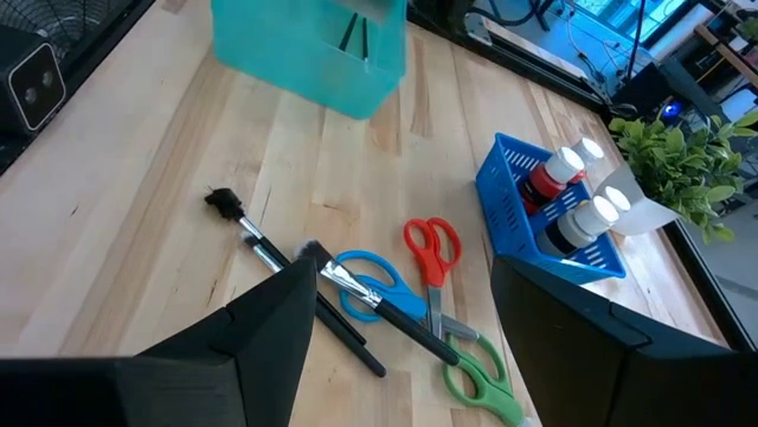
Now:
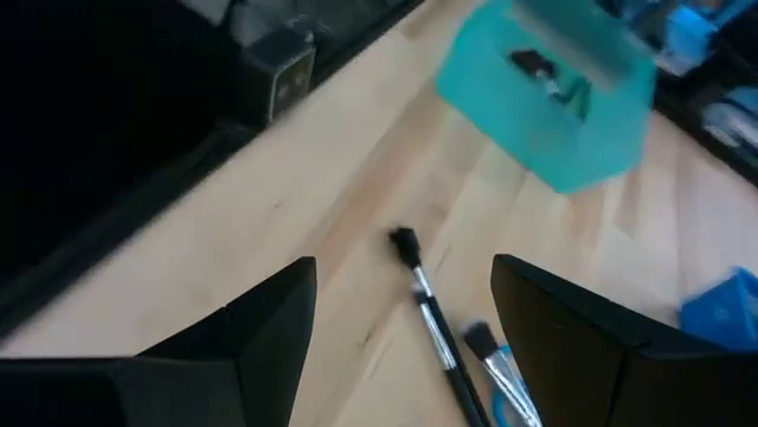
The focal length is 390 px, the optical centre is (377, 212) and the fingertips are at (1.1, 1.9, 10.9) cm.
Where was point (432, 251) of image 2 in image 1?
[254, 199]
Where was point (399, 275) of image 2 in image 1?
[226, 230]
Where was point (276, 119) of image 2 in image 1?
[39, 127]
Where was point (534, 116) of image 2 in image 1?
[318, 59]
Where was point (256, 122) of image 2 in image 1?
[15, 136]
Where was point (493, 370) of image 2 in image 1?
[331, 274]
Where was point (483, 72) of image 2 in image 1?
[258, 29]
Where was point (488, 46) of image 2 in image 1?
[255, 3]
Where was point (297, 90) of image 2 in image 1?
[52, 91]
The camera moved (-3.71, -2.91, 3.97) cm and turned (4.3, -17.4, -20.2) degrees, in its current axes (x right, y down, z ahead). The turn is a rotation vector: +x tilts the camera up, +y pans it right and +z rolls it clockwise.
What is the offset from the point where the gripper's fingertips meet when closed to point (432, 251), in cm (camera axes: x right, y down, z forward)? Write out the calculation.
Match in image 1: (254, 199)
Lens distortion: small
Corrected for the turn = (254, 199) rotated by (-4.3, 17.4, 20.2) degrees = (380, 208)
Shift in x = 380 - 432 = -52 px
Pixels from centre = 380 - 377 = 3 px
Depth = (focal length * move right - pixels from centre * move ahead) / shift = (390 * (-3.71) - 3 * 3.97) / (-52) = (-1446.9 - 11.91) / (-52) = -1458.81 / (-52) = 28.1 cm
Right of the camera = (x - centre x) * depth / focal length = (432 - 377) * 28.1 / 390 = 4.0 cm
Down from the camera = (y - centre y) * depth / focal length = (251 - 212) * 28.1 / 390 = 2.8 cm
Offset = (right, down, depth) - fingertips = (4.0, 2.8, 28.1) - (1.1, 1.9, 10.9) = (2.9, 0.9, 17.2) cm
Between the fingers? no
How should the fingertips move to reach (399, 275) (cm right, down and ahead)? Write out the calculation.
Match in image 1: (226, 230)
Lens distortion: small
Corrected for the turn = (226, 230) rotated by (-4.3, 17.4, 20.2) degrees = (347, 227)
Shift in x = 347 - 399 = -52 px
Pixels from centre = 347 - 377 = -30 px
Depth = (focal length * move right - pixels from centre * move ahead) / shift = (390 * (-3.71) - (-30) * 3.97) / (-52) = (-1446.9 - (-119.1)) / (-52) = -1327.8 / (-52) = 25.5 cm
Right of the camera = (x - centre x) * depth / focal length = (399 - 377) * 25.5 / 390 = 1.4 cm
Down from the camera = (y - centre y) * depth / focal length = (275 - 212) * 25.5 / 390 = 4.1 cm
Offset = (right, down, depth) - fingertips = (1.4, 4.1, 25.5) - (1.1, 1.9, 10.9) = (0.3, 2.2, 14.6) cm
Between the fingers? no
